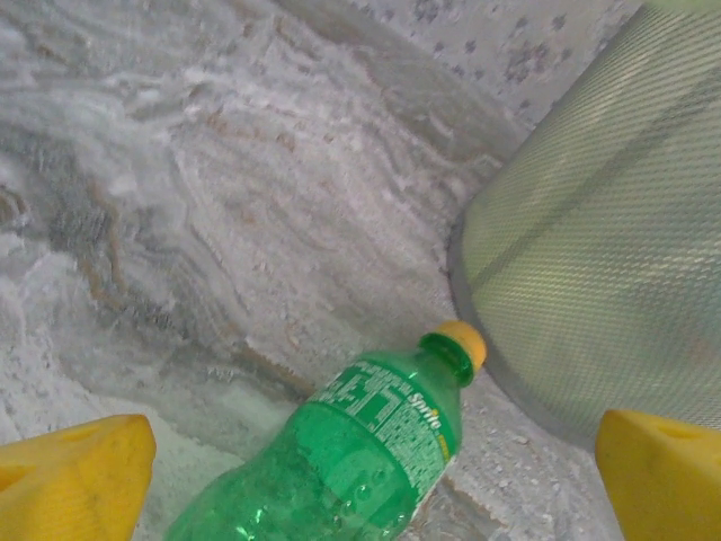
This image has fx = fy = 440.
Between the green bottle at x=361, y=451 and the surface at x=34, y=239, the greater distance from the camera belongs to the surface at x=34, y=239.
